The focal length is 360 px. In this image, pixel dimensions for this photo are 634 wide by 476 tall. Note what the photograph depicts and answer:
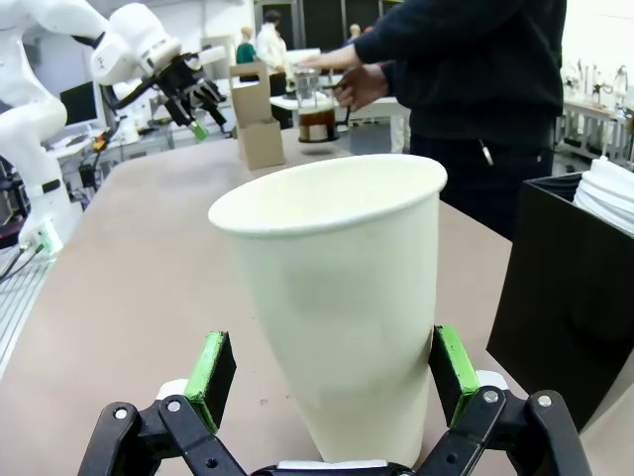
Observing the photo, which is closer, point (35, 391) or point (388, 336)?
point (388, 336)

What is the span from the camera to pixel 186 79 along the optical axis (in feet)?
2.03

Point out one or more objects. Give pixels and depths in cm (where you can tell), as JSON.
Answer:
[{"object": "cup", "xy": [341, 297], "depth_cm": 10.1}, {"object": "press jug", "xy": [314, 108]}]

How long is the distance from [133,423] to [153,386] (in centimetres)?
19.9

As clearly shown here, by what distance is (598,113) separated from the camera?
320.8 cm

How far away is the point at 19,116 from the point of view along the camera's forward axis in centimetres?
60.0

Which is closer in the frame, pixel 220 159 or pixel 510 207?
pixel 510 207

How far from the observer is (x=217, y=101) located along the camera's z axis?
717mm

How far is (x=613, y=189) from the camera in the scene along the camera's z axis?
157 mm

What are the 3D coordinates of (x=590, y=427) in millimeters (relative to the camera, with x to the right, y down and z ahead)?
(193, 127, 177)

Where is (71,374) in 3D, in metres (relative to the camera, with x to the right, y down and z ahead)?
(-0.221, 0.115, 0.258)

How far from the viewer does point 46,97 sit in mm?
699

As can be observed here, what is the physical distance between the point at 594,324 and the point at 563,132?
5.99 meters

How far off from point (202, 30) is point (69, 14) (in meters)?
6.10

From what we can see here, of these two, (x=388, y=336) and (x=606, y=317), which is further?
(x=606, y=317)

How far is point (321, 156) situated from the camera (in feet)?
2.62

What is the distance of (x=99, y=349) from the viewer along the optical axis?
11.40 inches

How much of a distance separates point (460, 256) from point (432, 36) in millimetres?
341
